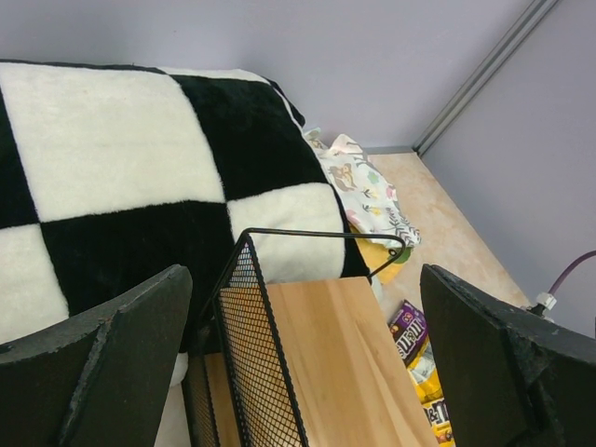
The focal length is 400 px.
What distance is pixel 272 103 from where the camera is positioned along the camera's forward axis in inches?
19.10

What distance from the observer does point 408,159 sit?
2.995 feet

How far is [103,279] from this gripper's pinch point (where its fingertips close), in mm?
211

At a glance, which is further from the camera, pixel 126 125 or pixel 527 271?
pixel 527 271

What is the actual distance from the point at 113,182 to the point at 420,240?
513 mm

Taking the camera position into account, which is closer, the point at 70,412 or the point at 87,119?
the point at 70,412

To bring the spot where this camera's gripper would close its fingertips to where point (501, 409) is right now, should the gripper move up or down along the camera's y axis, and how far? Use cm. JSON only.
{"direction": "down", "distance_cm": 2.2}

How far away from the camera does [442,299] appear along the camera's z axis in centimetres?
12.5

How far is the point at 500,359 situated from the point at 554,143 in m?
0.828

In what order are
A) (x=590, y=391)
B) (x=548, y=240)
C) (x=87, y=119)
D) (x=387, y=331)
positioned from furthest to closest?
1. (x=548, y=240)
2. (x=387, y=331)
3. (x=87, y=119)
4. (x=590, y=391)

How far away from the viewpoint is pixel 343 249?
0.465m

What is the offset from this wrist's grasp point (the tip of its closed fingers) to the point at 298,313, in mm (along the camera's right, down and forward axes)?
(-2, 56, 190)

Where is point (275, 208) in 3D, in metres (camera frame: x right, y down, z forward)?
(-0.023, -0.015, 0.403)

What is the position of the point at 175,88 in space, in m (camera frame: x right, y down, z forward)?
(-0.121, -0.133, 0.399)

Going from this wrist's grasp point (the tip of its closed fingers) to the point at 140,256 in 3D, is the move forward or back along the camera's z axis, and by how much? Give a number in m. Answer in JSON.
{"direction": "forward", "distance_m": 0.167}

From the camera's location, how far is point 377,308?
0.378 m

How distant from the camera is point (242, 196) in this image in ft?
1.265

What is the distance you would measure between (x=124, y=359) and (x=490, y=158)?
91.3 centimetres

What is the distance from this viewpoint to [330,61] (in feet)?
2.111

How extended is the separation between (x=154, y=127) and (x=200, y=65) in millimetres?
229

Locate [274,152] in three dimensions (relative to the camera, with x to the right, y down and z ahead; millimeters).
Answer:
(-25, -76, 432)

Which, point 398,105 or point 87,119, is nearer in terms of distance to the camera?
point 87,119

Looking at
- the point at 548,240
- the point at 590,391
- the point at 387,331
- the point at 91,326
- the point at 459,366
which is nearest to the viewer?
the point at 590,391

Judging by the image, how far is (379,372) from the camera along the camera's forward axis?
0.337m

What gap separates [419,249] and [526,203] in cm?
27.6

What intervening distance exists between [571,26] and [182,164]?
759 millimetres

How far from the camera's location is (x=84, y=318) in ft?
0.313
